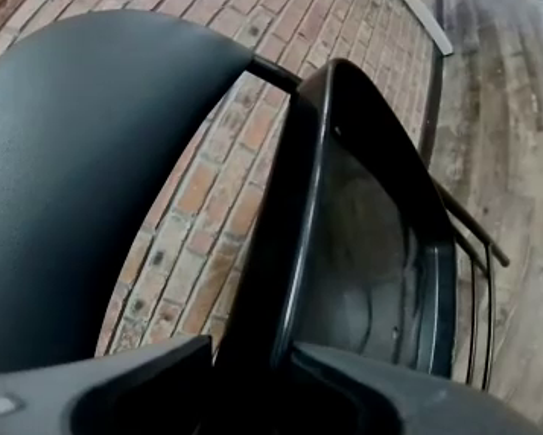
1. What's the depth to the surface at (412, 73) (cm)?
approx. 79.1 centimetres
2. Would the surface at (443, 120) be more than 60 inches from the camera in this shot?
no
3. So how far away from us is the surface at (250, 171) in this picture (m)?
approx. 0.495 metres
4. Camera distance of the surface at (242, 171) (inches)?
approx. 19.1 inches
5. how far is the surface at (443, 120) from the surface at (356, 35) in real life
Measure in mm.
approx. 521 millimetres
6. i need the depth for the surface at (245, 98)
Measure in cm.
approx. 47.7 centimetres
